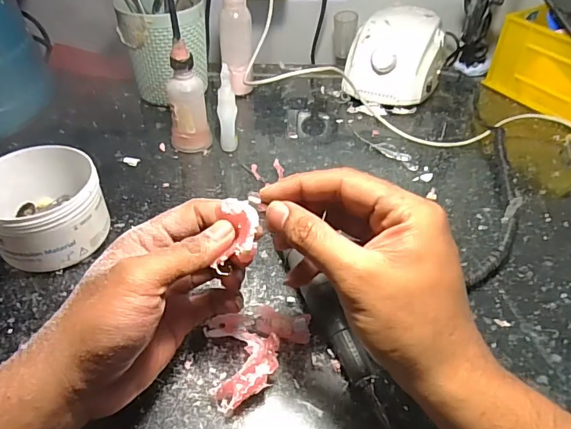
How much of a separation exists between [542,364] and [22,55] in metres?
0.570

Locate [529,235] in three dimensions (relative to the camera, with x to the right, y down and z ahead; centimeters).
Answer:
(21.5, 1.9, 40.7)

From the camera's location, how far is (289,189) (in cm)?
25.3

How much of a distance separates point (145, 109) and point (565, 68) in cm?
48.3

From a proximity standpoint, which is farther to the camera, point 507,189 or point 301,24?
point 301,24

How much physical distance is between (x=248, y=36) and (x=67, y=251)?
0.328 meters

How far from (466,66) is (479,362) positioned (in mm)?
534

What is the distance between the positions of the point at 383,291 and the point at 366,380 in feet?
0.316

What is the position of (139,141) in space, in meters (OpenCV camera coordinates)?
(-0.161, -0.080, 0.501)

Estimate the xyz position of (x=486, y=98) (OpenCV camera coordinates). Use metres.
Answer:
(0.254, -0.146, 0.591)

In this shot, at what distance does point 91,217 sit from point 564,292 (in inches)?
14.84

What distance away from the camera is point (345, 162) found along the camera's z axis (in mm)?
484

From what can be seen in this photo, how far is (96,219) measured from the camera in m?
0.364

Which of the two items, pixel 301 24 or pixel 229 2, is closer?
pixel 229 2

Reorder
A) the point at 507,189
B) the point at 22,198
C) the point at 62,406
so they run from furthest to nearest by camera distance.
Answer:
the point at 507,189
the point at 22,198
the point at 62,406

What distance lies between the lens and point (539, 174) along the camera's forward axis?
47.6cm

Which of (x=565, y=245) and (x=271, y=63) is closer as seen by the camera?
(x=565, y=245)

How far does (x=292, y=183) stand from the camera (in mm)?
253

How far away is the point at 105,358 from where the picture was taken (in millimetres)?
219

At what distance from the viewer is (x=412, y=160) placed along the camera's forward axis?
482mm

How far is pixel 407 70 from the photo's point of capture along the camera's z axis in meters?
0.537

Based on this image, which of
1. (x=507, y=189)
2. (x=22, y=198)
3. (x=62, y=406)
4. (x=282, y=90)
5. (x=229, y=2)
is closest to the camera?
(x=62, y=406)

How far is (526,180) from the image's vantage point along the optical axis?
0.466 m
